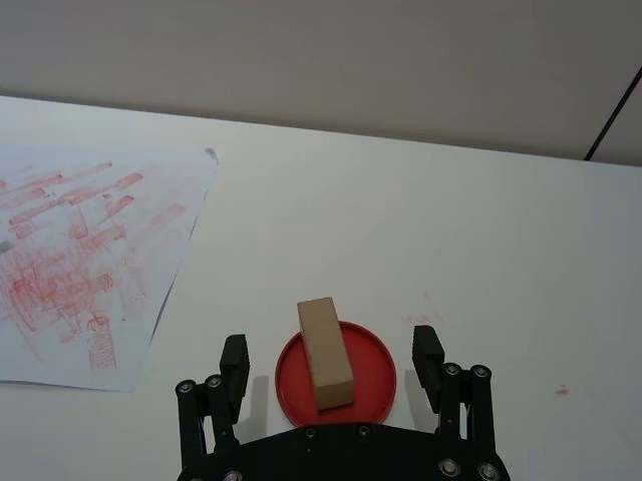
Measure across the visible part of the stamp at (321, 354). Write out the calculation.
True size ~ 1.9 cm
Opposite edges: (307, 357), (345, 349)
Size in pixels = sqrt((345 - 307)**2 + (357 - 349)**2) = 39 px
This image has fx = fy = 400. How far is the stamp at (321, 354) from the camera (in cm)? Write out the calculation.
Distance from the camera = focal length * true size / size in pixels = 400 * 1.9 / 39 = 19.5 cm
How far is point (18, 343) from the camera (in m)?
0.23
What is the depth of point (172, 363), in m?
0.23
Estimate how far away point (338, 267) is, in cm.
27.0
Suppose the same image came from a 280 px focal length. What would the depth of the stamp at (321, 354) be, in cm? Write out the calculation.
Distance from the camera = focal length * true size / size in pixels = 280 * 1.9 / 39 = 13.6 cm
